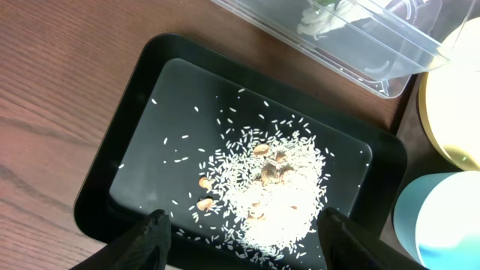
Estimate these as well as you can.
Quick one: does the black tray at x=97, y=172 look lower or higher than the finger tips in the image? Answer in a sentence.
The black tray at x=97, y=172 is higher in the image.

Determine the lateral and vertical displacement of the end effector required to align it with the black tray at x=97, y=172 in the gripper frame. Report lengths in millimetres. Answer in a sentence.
You'd move 129 millimeters left and 54 millimeters down.

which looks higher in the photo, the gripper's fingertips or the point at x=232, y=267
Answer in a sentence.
In the photo, the gripper's fingertips appear higher than the point at x=232, y=267.

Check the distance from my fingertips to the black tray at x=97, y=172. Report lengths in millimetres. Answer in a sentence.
The black tray at x=97, y=172 is 177 millimeters away.

